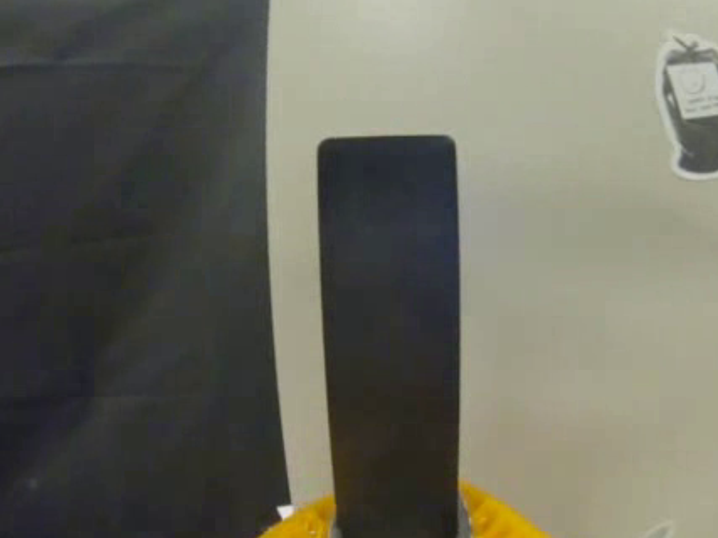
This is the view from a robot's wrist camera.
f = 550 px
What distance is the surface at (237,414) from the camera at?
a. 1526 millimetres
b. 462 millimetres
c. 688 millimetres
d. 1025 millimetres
d.
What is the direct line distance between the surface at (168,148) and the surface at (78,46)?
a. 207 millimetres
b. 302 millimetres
b.
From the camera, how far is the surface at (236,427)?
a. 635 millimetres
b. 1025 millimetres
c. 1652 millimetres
b.
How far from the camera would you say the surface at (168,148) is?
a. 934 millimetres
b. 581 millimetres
a.
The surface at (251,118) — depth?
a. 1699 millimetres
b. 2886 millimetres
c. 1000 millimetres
c.
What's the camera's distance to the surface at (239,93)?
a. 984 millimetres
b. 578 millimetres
a.
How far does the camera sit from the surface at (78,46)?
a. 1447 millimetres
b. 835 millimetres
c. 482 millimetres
b.
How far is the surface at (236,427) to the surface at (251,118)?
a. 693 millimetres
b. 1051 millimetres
a.
